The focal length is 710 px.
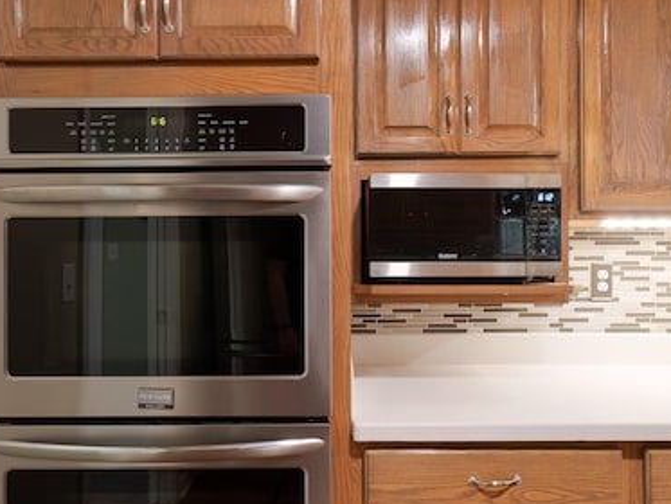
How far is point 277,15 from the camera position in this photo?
4.94 feet

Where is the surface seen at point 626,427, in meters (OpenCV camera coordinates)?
(0.59, 0.36, 1.44)

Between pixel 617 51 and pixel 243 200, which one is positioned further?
pixel 617 51

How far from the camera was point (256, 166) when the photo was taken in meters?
1.46

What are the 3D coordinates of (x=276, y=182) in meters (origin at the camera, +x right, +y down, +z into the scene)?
(-0.12, -0.14, 1.46)

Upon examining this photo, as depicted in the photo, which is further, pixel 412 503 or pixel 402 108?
pixel 402 108

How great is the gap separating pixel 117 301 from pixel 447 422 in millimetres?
723

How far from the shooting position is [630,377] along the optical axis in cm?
200

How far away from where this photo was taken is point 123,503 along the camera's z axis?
4.65ft

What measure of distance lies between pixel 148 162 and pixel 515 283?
0.93 m

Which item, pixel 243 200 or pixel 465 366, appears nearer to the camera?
pixel 243 200

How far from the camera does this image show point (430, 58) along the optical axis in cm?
184

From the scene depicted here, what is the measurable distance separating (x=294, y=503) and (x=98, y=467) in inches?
16.0

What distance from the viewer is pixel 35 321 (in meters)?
1.45

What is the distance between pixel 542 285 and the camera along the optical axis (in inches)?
70.7

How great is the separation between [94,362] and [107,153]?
43cm

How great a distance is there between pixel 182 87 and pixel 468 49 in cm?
76

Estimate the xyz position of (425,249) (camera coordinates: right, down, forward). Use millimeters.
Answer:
(221, -6, 1753)

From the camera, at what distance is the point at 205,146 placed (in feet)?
4.80

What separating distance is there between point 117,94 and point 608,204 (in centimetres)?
124

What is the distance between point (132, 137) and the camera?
1460 millimetres
